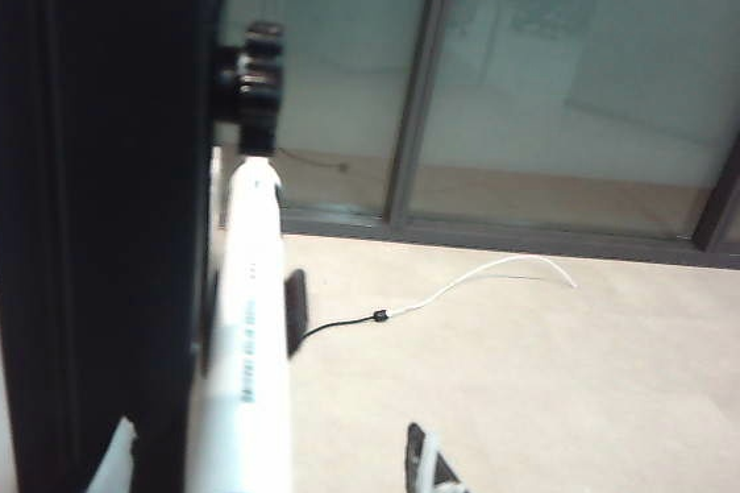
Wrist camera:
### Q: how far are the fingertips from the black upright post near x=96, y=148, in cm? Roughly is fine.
5 cm

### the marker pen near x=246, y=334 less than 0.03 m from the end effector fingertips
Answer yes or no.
Yes

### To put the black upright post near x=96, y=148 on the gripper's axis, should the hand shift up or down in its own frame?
Up

